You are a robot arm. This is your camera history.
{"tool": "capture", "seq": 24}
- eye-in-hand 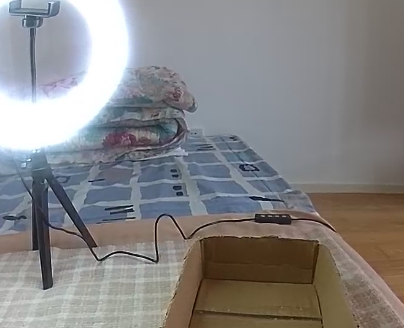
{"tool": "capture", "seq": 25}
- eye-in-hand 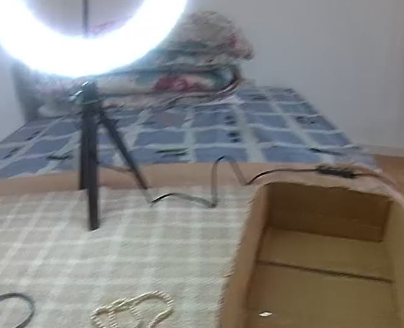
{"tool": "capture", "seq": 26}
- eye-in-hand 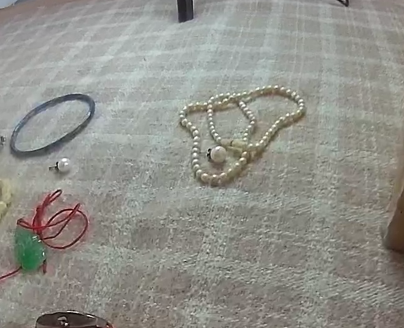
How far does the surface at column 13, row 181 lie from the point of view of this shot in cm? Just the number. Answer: 22.8
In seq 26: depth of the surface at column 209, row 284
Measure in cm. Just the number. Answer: 15.5
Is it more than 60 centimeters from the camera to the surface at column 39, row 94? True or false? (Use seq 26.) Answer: false
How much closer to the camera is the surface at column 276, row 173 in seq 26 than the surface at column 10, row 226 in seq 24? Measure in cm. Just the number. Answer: 55.0
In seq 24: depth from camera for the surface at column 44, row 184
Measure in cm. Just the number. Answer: 53.5
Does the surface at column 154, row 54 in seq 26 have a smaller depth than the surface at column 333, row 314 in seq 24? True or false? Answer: true
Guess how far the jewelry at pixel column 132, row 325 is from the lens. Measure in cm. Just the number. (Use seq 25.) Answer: 31.4
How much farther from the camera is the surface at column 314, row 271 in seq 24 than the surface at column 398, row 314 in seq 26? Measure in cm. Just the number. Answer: 34.2
